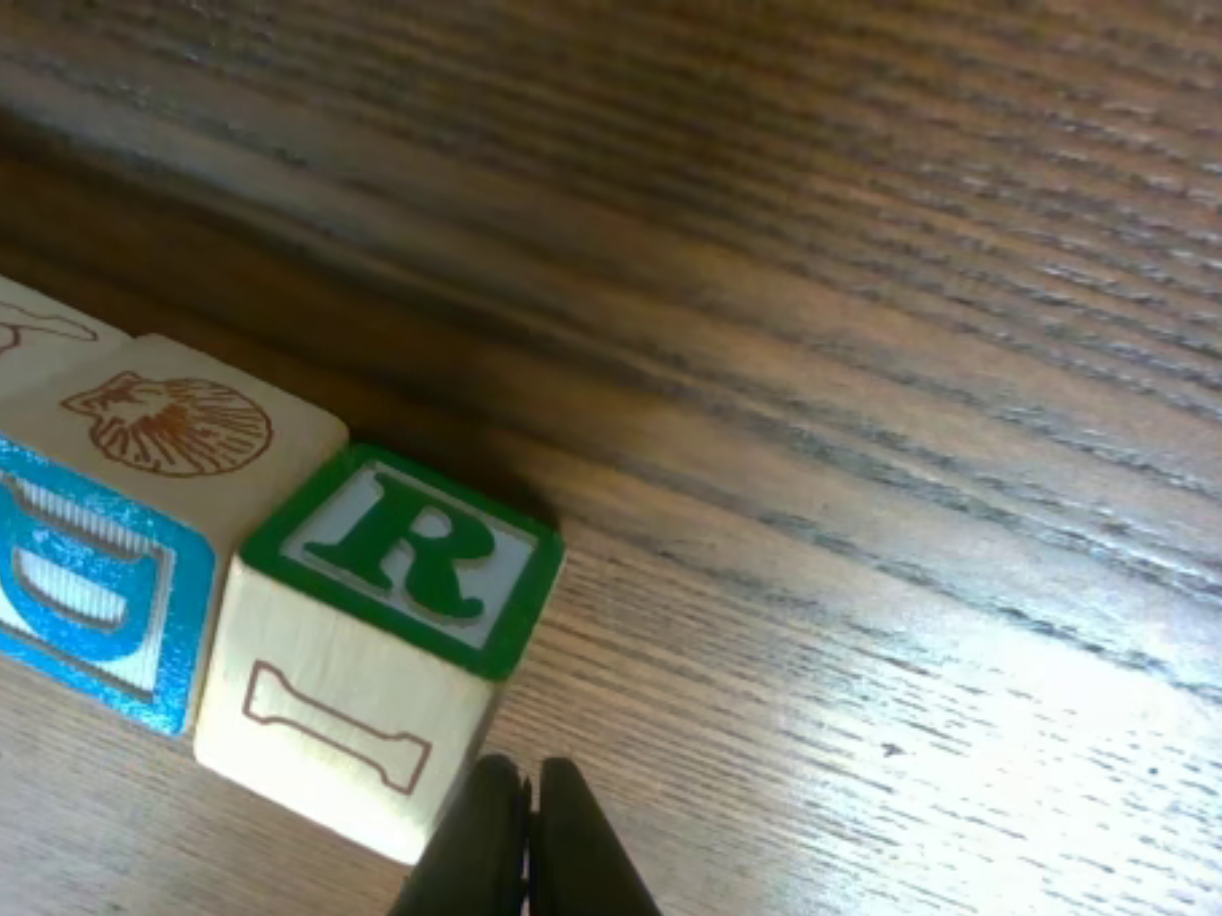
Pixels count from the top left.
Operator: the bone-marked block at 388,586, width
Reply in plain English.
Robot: I'd estimate 2.8 centimeters.
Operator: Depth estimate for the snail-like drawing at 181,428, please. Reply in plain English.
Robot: Looks like 9.5 centimeters.
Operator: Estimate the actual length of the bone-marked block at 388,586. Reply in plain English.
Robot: It comes to about 4.1 centimeters.
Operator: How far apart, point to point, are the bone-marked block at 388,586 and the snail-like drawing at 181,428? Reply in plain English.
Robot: I get 3.0 centimeters.
